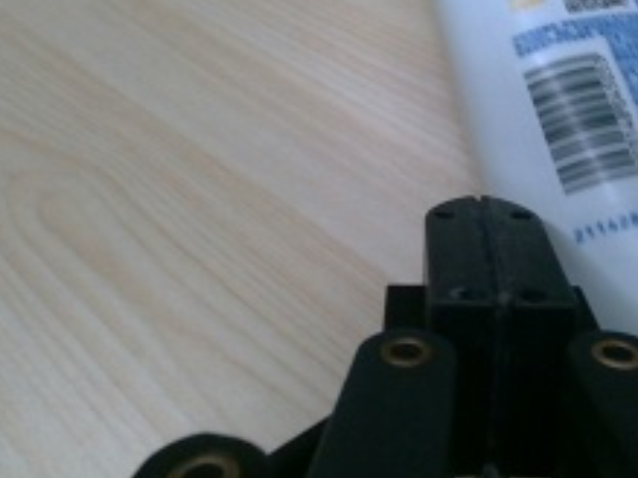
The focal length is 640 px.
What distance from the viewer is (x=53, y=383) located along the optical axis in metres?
0.154

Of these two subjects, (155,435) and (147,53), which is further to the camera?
(147,53)

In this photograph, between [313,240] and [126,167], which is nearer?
[313,240]

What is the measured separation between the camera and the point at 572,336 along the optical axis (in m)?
0.071

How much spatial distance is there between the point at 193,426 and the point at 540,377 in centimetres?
8.7

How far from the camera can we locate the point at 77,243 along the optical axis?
16.8cm

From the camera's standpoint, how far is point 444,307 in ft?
0.241

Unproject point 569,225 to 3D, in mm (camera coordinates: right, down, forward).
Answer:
(38, -2, 91)

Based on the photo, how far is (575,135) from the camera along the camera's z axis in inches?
4.15

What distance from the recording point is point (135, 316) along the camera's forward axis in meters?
0.154

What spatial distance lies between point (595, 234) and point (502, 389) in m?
0.037

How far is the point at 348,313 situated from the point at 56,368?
68mm

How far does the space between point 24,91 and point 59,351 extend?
0.279 ft

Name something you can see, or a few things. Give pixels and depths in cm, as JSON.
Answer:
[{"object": "bottle", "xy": [610, 71], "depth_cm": 10.5}]

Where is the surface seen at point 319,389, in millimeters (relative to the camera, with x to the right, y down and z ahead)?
(1, 31, 134)

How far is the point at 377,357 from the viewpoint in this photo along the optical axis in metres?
0.069

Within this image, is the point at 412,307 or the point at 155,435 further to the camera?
the point at 155,435

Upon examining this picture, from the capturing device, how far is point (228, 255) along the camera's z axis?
154 mm
